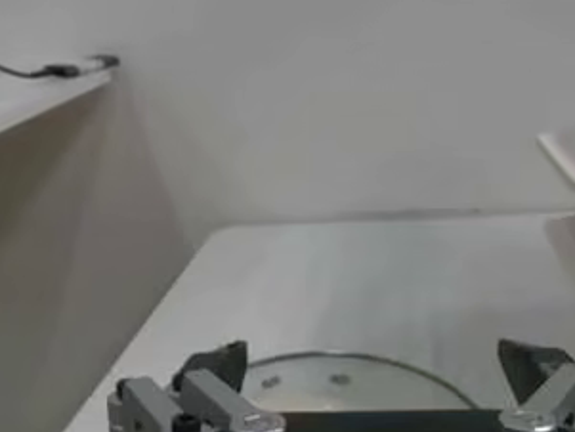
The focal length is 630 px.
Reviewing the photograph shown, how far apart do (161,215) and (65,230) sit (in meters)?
0.142

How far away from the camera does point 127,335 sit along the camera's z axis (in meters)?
0.919

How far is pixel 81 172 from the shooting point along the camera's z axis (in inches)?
32.66

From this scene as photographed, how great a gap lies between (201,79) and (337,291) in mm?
304

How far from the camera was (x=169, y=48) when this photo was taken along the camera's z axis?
29.11 inches

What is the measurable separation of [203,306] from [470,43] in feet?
1.289

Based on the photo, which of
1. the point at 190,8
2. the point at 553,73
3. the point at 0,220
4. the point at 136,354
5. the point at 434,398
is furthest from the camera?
the point at 0,220

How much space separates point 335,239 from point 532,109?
0.264m

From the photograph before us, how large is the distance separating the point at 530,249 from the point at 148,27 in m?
0.493

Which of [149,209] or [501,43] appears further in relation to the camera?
[149,209]

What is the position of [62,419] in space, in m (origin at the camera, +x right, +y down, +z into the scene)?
(-0.350, 0.318, 1.018)

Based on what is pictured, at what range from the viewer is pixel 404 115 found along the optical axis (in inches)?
27.77

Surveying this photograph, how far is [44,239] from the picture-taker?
2.897 feet

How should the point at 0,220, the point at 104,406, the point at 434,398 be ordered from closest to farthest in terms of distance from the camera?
the point at 434,398 → the point at 104,406 → the point at 0,220

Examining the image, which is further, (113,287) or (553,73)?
(113,287)

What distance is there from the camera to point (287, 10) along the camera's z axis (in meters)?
0.690

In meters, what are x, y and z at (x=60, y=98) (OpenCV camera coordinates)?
(-0.231, -0.121, 0.663)

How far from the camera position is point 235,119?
0.754 m

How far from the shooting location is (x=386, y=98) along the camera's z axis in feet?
2.305

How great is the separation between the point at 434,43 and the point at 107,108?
400 mm

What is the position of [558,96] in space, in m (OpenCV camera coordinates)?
(0.296, -0.130, 0.657)

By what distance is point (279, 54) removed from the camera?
712 millimetres
